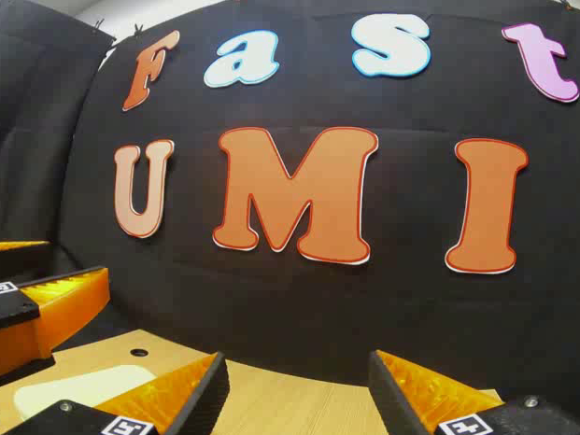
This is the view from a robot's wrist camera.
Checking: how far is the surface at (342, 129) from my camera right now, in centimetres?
56.6 centimetres
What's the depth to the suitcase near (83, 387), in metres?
0.405 metres
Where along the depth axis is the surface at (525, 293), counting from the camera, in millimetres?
454 millimetres
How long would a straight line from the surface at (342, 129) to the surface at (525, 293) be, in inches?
20.2 inches
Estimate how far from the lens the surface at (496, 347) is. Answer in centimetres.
48.1 centimetres
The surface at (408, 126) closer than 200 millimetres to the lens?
no
